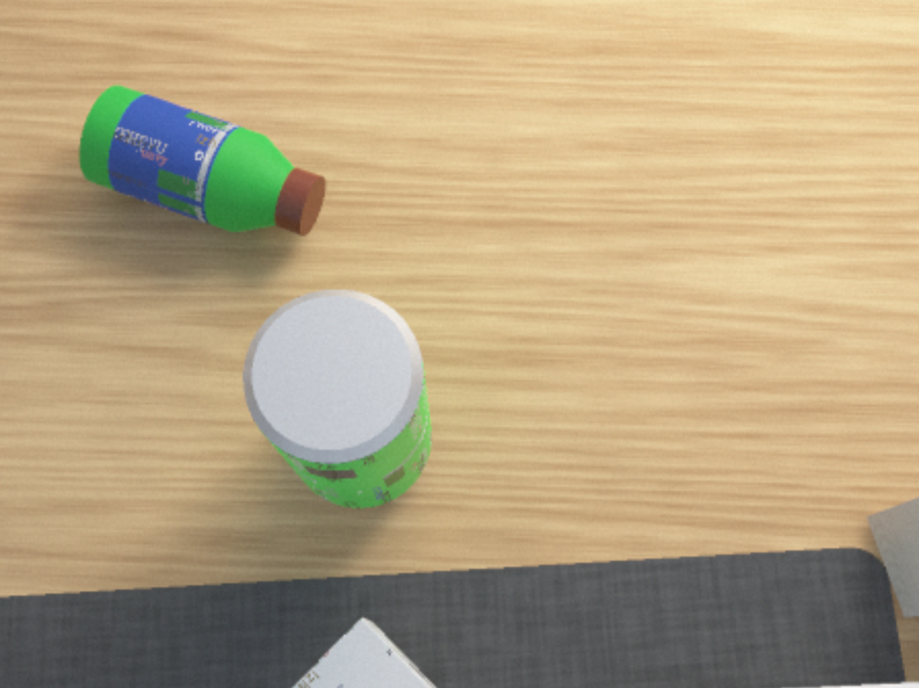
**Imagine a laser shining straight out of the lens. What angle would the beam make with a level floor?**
73 degrees

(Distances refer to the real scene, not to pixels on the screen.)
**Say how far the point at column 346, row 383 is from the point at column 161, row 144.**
179 millimeters

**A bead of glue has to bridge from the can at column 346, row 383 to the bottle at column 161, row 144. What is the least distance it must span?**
65 millimeters

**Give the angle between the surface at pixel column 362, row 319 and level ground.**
0 degrees

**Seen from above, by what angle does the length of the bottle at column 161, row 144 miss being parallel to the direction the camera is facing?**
69 degrees

